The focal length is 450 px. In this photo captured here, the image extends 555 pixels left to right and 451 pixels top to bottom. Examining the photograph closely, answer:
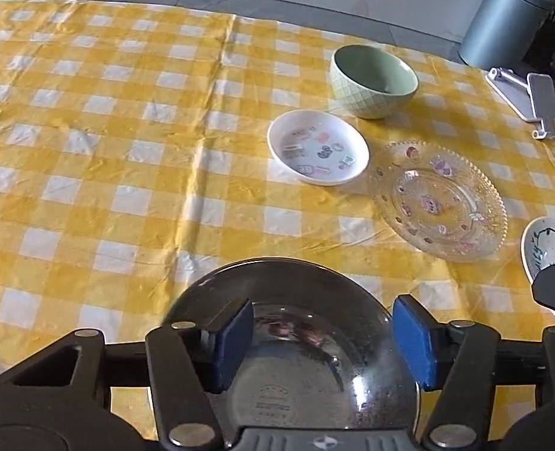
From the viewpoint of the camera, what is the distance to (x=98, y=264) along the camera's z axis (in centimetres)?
30.8

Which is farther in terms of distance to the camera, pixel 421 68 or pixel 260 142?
pixel 421 68

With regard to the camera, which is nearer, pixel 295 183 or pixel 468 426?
pixel 468 426

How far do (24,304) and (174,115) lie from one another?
230 millimetres

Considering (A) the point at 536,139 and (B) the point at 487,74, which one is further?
(B) the point at 487,74

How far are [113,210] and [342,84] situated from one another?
0.251 meters

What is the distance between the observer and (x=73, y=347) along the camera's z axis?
91mm

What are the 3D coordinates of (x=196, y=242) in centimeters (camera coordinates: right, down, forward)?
(-6.2, 1.3, 33.7)

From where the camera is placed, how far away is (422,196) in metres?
0.411

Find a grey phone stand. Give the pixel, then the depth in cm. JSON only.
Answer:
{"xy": [531, 95], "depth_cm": 52.3}

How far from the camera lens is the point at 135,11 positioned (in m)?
0.530

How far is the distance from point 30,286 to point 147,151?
0.527 ft

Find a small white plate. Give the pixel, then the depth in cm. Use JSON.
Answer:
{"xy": [319, 154], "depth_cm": 41.8}

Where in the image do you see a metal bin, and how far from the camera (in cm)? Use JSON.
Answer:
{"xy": [501, 23], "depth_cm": 132.1}

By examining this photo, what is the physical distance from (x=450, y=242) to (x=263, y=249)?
168 millimetres

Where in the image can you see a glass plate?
(439,199)

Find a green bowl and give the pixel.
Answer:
[373, 89]

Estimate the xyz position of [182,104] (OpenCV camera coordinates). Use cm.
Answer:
(-9.7, -12.0, 43.0)

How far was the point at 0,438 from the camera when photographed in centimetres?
5.5

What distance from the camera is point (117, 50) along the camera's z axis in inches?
18.33

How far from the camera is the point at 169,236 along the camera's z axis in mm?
335

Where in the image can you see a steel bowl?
(298, 375)

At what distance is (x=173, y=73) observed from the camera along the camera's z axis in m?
0.458
